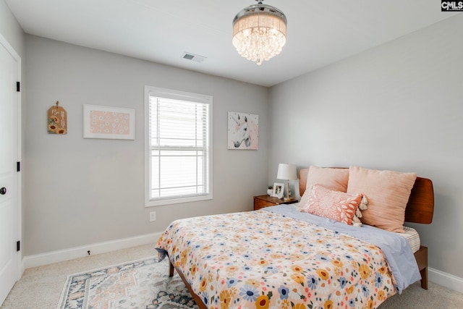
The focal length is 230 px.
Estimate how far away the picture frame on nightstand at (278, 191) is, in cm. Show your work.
Endpoints: (279, 182), (279, 198)
Physical size ~ 26.2 cm
Size in the image = 198 - 182 = 16 px
Depth = focal length * physical size / size in the image = 230 * 26.2 / 16 = 376.6 cm
